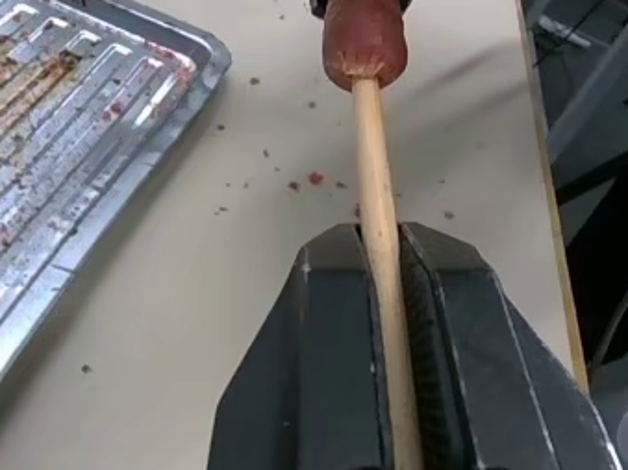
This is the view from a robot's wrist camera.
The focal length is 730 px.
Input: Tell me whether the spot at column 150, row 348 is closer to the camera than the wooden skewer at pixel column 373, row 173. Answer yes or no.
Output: no
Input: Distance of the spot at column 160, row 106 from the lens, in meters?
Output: approximately 0.254 meters
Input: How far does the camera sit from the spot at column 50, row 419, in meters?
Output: approximately 0.168 meters
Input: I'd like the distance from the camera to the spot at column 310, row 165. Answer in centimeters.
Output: approximately 25.9 centimeters
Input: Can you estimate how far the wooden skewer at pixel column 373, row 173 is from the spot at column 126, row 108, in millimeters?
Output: approximately 160 millimeters
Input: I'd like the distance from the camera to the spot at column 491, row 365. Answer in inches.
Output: approximately 2.6 inches
